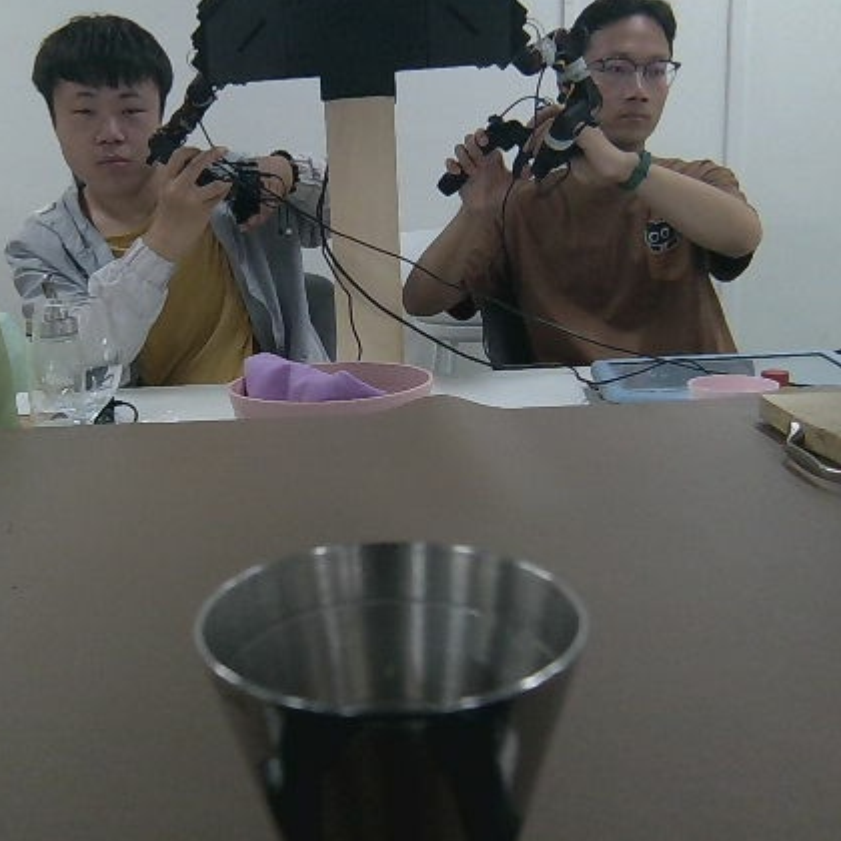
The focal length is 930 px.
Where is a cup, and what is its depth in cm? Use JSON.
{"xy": [393, 673], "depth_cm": 13.6}
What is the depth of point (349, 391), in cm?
84.5
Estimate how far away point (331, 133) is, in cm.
125.1
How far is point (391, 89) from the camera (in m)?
1.234
